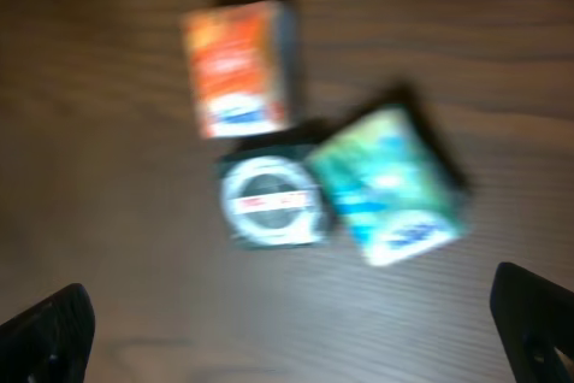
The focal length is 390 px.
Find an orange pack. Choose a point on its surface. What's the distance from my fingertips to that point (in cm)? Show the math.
Where the fingertips would meet: pixel (279, 308), depth ~ 9.5 cm
Orange pack: pixel (234, 34), depth ~ 21.2 cm
Forward = object depth - fingertip depth = 21.2 - 9.5 = 11.7 cm
Right of the fingertips ~ -2.5 cm
Down from the fingertips ~ -10.6 cm
Straight-line distance = sqrt(forward**2 + right**2 + down**2) = sqrt(11.7**2 + (-2.5)**2 + (-10.6)**2) = 16.0 cm
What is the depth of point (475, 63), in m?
0.20
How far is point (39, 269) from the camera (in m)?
0.37
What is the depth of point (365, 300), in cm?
25.4
